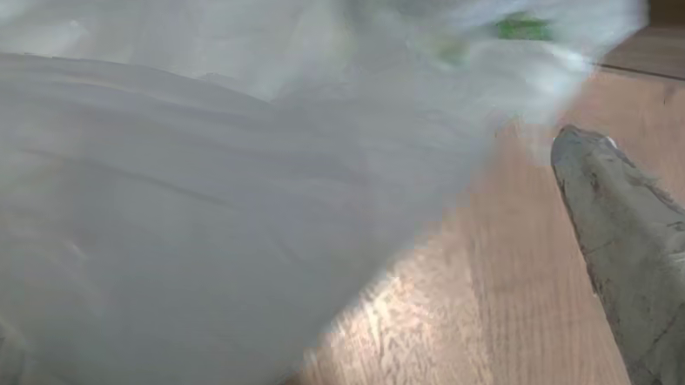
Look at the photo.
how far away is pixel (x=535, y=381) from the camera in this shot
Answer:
0.801 metres.
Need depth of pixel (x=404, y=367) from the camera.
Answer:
0.755 metres.
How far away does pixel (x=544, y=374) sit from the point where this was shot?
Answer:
0.799 metres.
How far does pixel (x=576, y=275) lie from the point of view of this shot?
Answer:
0.749 metres.
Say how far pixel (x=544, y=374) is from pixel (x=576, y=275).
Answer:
0.155 metres.
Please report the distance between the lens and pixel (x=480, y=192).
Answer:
0.668 metres.
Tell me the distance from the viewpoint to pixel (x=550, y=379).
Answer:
0.804 metres.
